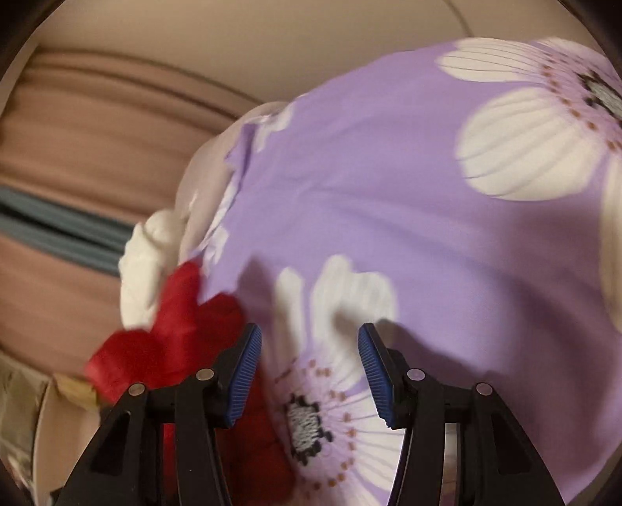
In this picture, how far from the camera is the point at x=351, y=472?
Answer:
Estimated at 101 millimeters.
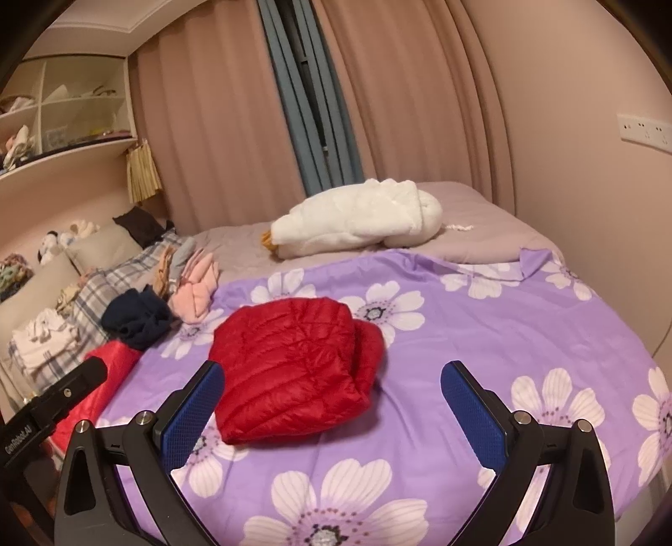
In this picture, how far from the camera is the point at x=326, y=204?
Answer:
Estimated at 779 millimeters.
